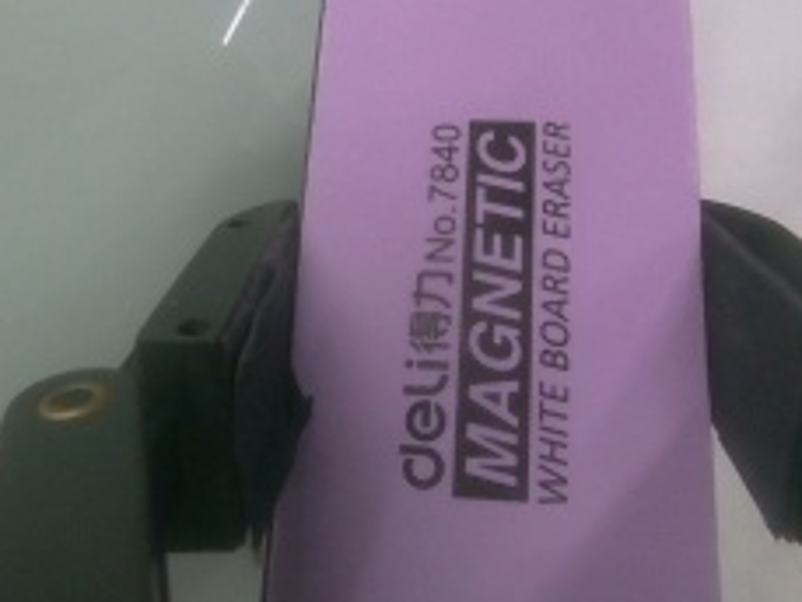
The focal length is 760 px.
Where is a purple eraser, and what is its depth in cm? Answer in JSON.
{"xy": [495, 505], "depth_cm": 7.7}
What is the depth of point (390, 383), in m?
0.080
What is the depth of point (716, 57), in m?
0.386
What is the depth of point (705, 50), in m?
0.392
